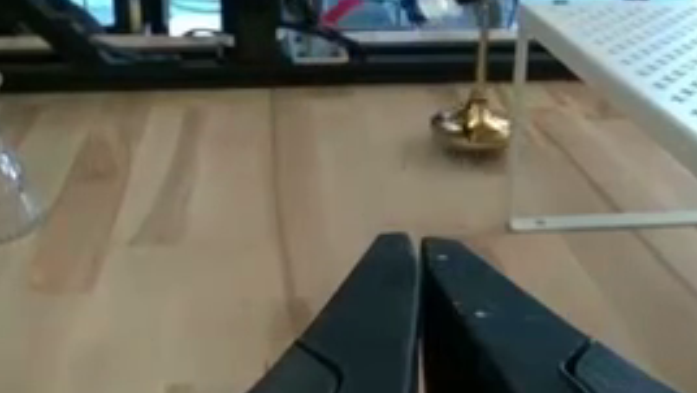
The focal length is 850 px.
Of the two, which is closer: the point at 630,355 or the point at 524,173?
the point at 630,355

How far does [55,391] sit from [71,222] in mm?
163

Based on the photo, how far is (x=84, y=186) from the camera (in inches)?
21.97

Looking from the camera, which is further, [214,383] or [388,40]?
[388,40]

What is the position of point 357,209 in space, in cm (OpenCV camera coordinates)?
(0.6, 0.7, 53.1)

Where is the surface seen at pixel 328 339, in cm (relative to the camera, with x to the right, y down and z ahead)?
(-0.2, 1.3, 7.6)

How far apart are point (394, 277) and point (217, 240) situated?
0.412 meters

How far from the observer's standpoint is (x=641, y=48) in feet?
1.220

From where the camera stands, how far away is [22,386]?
1.230ft

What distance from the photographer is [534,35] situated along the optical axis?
0.437 metres

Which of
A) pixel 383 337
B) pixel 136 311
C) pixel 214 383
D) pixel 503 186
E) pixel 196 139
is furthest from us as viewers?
pixel 196 139

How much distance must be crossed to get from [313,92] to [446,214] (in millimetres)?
245

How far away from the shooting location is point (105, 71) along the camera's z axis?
73.6 centimetres

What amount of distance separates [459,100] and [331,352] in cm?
66.7

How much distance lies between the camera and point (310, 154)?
613mm

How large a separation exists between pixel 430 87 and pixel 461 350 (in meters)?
0.682

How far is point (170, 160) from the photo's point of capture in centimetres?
59.9

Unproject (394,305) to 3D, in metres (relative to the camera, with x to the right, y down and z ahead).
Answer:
(0.004, 0.011, 0.083)

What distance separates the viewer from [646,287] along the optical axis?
17.80 inches

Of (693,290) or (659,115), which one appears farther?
(693,290)

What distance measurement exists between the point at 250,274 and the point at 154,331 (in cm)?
6.9

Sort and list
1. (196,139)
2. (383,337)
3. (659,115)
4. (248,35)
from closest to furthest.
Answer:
(383,337) < (659,115) < (196,139) < (248,35)

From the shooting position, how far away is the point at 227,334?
1.345 feet
